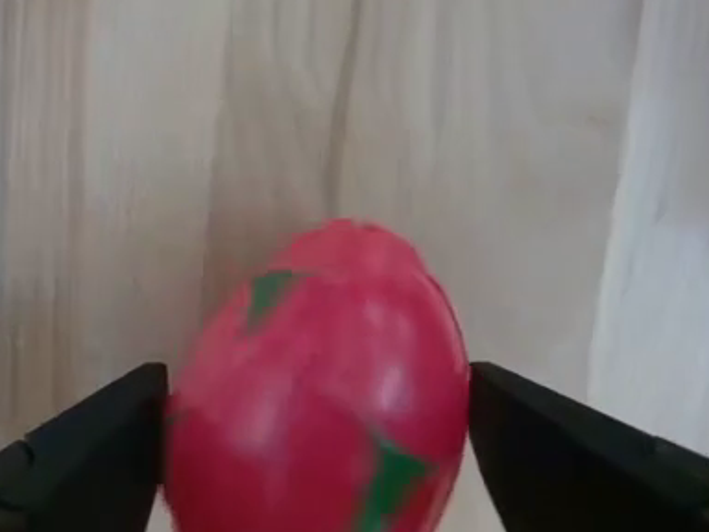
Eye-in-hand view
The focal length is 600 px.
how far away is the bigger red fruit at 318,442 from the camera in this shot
8.1 cm

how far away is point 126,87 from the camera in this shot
10.9 cm

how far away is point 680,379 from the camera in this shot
16.1 cm

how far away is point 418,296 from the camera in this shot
9.5 cm

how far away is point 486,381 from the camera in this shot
10.1 cm

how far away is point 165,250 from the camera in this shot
11.3 cm

